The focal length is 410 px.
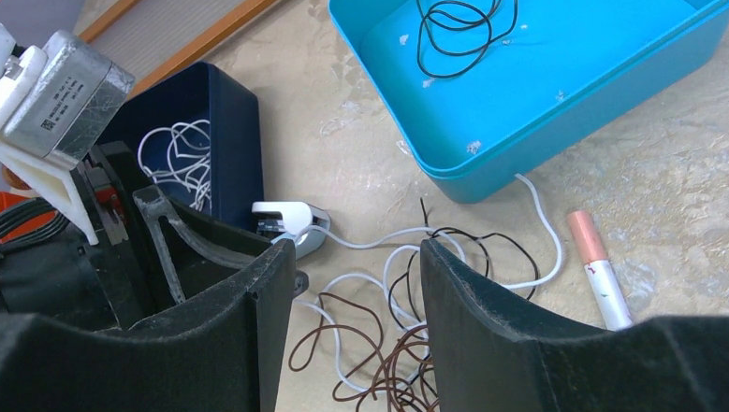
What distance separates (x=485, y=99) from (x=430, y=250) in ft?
0.63

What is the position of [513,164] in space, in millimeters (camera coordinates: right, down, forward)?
(88, -24, 241)

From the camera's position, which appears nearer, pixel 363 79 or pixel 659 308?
pixel 659 308

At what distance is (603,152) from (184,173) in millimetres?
368

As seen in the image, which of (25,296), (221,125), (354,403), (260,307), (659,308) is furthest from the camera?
(221,125)

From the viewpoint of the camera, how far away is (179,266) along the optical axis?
0.610 feet

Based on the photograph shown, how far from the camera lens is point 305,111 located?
363mm

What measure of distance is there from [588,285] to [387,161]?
0.517ft

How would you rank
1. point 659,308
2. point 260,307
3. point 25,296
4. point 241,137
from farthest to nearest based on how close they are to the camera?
point 241,137
point 659,308
point 25,296
point 260,307

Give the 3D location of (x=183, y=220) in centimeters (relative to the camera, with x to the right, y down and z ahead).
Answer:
(-10.8, 0.8, 24.1)

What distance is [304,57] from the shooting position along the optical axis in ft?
1.25

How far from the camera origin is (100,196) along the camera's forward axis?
0.541 feet

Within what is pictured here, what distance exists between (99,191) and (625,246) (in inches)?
10.44

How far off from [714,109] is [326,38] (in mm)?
294

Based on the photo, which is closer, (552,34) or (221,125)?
(552,34)

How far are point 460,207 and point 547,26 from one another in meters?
0.14

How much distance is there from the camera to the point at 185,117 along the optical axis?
1.406ft

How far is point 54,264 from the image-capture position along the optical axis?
16.7 cm

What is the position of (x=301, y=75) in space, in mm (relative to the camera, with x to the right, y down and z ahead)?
(-58, -122, 377)

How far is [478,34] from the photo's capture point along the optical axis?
303 mm

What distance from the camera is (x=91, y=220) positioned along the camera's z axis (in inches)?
6.14

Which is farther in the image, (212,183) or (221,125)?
(221,125)

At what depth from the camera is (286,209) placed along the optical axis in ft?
1.01
